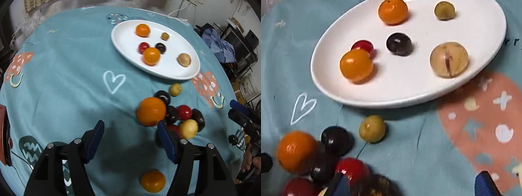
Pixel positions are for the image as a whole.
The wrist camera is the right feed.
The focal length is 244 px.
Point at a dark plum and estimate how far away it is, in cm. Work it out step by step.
Pixel: (399, 44)
Opposite edges: (391, 53), (408, 36)
Span in the image = √((408 − 391)² + (53 − 36)²) = 24 px
True span ≈ 2.9 cm
Distance = focal length × true span / span in the image = 244 × 2.9 / 24 = 29.5 cm
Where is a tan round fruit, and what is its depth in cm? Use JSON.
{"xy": [449, 60], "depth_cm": 23.8}
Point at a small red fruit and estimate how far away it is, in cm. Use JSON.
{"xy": [362, 46], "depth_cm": 29.8}
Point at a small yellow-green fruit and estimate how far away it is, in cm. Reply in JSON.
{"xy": [443, 10], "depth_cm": 31.5}
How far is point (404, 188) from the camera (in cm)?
20.4
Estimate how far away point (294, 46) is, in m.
0.410
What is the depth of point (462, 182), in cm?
19.3
